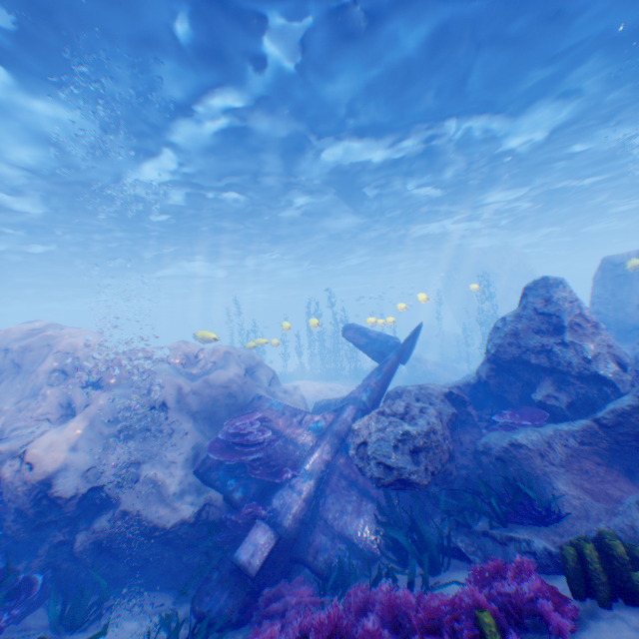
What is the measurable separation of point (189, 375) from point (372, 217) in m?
19.3

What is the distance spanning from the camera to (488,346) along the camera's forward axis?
8.62 metres

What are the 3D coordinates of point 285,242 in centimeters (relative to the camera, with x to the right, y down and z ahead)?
(-316, -709, 2928)

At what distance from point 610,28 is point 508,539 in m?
14.6

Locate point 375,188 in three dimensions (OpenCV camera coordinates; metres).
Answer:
(3.47, -8.06, 19.62)

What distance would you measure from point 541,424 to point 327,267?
36975 millimetres

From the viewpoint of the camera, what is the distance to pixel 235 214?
21672 mm

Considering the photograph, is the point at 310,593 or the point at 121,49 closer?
the point at 310,593

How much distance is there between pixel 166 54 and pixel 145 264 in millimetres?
26747

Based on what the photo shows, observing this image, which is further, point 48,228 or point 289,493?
point 48,228

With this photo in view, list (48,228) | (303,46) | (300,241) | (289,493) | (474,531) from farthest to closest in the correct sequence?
(300,241) > (48,228) > (303,46) > (289,493) > (474,531)

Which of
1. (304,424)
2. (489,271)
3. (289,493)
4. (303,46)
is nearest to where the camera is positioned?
(289,493)

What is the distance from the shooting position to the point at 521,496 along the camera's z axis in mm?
5344

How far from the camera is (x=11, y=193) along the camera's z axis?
16.3 meters

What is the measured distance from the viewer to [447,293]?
44.7 metres

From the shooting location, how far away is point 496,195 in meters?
22.6

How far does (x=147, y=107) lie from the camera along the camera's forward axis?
1130 cm

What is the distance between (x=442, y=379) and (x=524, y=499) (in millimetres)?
16749

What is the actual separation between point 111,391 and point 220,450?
11.4 ft

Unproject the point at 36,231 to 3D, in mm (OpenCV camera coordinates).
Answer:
(-19020, -5937, 21469)

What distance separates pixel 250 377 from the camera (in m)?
11.3

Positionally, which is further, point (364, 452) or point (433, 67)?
point (433, 67)

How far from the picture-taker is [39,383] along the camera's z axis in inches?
405
